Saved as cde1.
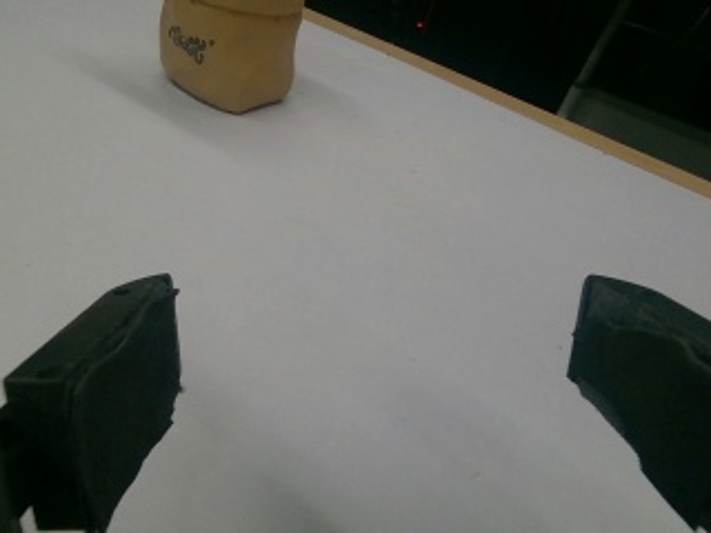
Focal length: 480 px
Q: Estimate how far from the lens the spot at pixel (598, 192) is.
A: 32.2 cm
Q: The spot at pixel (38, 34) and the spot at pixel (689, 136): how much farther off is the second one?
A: 111.9 cm
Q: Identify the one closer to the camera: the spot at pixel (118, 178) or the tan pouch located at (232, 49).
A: The spot at pixel (118, 178)
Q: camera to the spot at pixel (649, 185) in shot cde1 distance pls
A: 34.9 cm
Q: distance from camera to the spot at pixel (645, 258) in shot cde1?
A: 27.2 cm
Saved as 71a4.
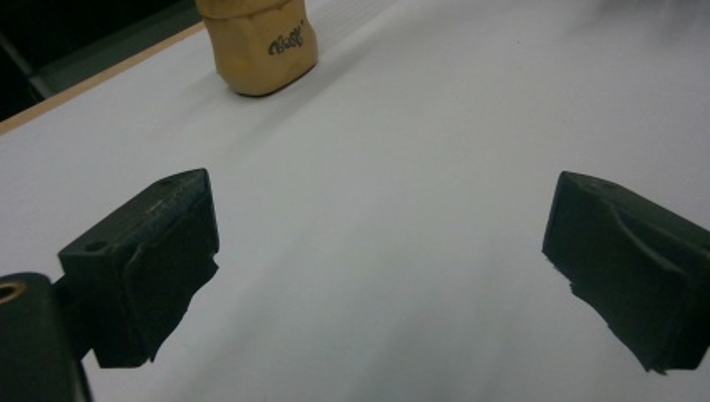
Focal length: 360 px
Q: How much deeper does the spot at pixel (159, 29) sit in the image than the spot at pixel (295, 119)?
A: 132.1 cm
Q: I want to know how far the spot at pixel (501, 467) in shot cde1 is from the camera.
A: 15.6 cm
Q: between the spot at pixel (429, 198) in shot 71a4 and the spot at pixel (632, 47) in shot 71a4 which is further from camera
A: The spot at pixel (632, 47) in shot 71a4
